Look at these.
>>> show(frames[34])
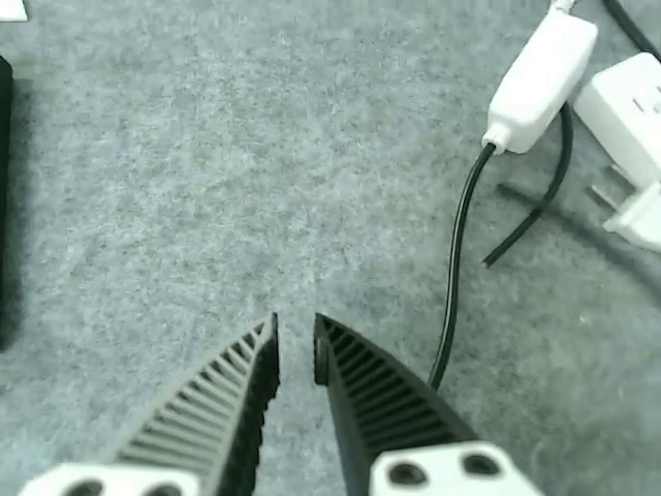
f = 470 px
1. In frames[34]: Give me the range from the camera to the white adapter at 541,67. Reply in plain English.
6.6 in from the camera.
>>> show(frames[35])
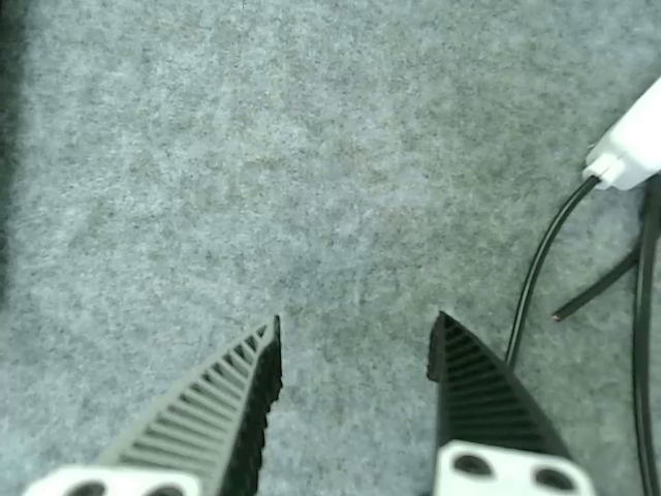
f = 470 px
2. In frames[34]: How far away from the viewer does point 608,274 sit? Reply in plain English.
The depth is 6.7 in.
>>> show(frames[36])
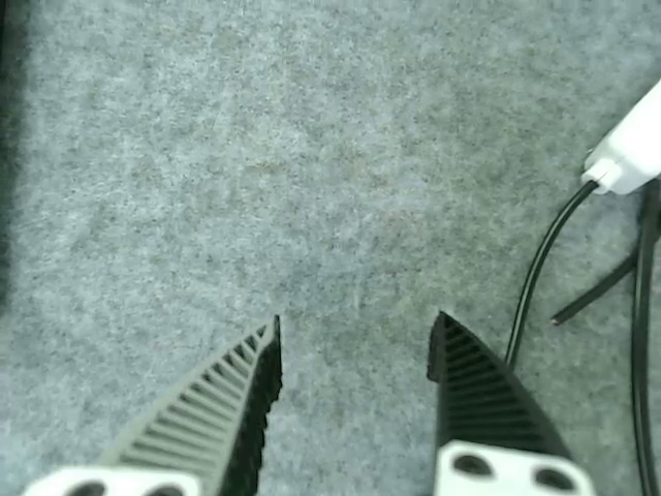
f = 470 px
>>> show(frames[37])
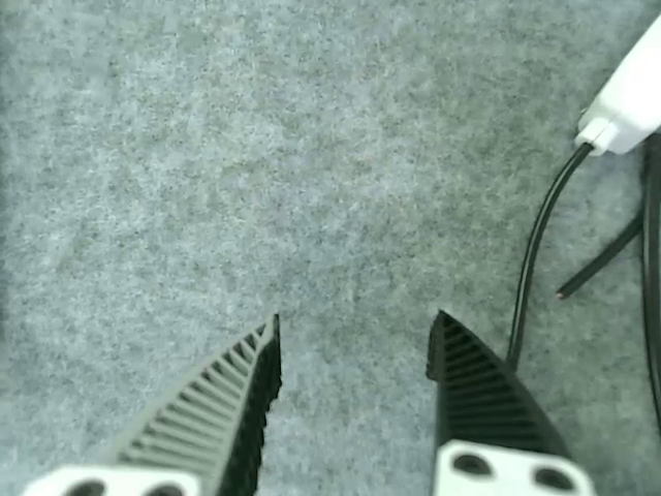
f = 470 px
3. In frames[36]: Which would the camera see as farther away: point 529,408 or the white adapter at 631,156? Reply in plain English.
The white adapter at 631,156 sits farther back.
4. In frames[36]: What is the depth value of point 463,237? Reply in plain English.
Around 6.2 in.
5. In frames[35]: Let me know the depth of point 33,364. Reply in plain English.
That's 5.8 in.
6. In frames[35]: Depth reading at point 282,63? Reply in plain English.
6.3 in or so.
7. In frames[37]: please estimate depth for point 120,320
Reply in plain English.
Somewhere near 5.9 in.
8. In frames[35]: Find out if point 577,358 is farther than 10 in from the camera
no
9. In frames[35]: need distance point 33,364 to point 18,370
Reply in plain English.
approx 0.2 in
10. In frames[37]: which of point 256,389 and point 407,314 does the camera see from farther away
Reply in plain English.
Point 407,314 is further away.
